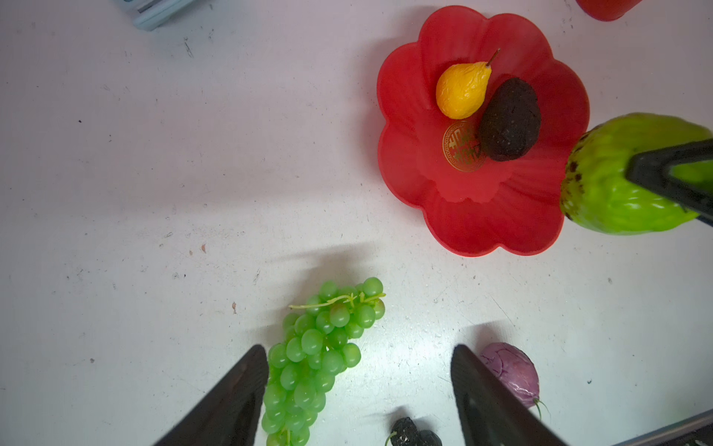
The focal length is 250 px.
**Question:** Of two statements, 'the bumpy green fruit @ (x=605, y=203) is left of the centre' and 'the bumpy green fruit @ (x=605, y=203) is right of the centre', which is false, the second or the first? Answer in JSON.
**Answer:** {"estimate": "the first"}

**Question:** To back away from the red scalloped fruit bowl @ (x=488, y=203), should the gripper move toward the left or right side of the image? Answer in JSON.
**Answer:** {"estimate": "left"}

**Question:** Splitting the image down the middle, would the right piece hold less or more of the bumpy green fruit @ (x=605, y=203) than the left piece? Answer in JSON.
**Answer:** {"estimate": "more"}

